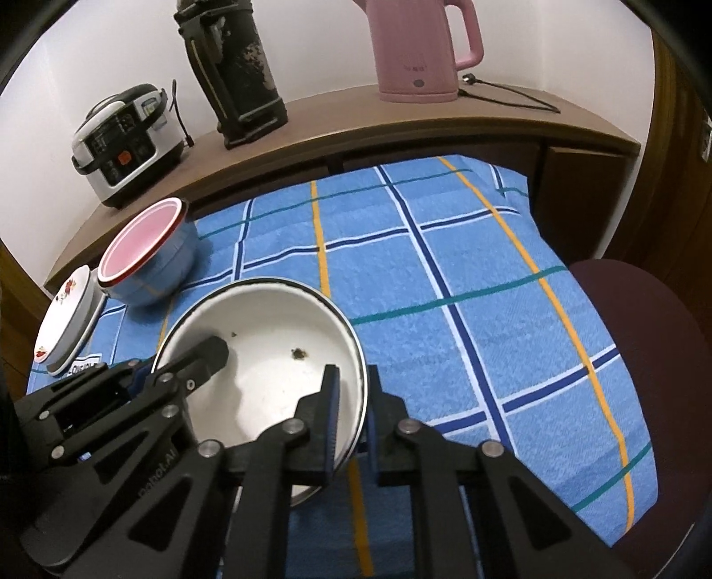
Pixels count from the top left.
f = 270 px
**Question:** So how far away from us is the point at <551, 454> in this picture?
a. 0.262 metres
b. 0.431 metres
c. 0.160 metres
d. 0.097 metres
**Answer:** d

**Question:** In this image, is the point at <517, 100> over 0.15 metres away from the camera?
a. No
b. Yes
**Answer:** b

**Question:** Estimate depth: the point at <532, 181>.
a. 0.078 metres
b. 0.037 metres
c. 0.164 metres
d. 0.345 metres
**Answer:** d

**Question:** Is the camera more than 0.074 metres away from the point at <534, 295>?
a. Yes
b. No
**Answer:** a

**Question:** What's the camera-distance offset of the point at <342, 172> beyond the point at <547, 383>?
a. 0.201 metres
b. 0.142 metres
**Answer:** a

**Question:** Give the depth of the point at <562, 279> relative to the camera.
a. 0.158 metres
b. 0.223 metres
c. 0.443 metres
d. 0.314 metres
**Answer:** a

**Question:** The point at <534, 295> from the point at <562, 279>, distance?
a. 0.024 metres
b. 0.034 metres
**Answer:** b

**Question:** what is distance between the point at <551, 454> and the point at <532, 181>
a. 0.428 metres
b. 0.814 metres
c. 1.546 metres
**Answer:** a

